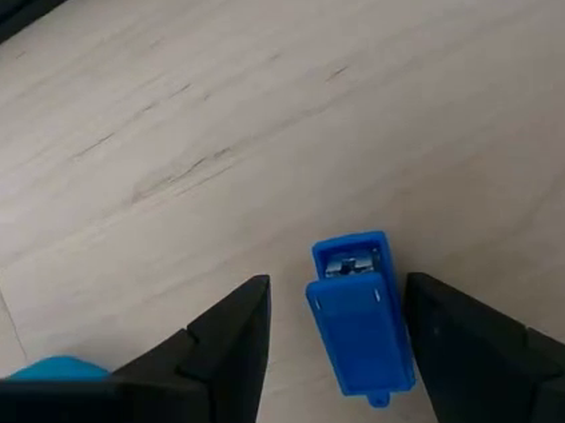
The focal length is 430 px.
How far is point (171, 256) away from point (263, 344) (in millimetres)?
51

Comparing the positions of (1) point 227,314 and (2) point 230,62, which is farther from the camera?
(2) point 230,62

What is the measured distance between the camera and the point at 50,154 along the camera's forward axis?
0.466ft

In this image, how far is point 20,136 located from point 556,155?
0.158 m

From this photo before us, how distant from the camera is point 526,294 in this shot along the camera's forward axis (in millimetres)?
103

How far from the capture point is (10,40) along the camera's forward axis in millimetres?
144

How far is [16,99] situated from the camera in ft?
0.475

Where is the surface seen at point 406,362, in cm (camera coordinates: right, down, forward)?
(2.9, 3.5, 9.8)

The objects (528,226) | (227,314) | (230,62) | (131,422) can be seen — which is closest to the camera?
(131,422)

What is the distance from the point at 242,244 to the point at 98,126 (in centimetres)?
6.0

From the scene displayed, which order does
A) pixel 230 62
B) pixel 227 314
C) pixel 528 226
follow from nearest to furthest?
pixel 227 314 → pixel 528 226 → pixel 230 62

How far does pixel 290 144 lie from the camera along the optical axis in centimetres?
11.9

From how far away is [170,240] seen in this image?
13.0cm

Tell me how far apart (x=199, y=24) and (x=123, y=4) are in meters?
0.027

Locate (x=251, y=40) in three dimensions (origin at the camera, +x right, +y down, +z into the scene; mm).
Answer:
(-8, -48, 121)

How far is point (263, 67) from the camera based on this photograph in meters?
0.120

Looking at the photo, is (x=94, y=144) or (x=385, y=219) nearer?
(x=385, y=219)

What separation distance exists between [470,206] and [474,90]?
2.9cm

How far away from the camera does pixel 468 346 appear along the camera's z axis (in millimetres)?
74

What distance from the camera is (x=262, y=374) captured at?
91 mm

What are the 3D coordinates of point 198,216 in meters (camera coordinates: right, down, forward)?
(-0.024, 0.002, 0.127)

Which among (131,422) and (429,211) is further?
(429,211)

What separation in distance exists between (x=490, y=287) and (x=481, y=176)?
28 mm
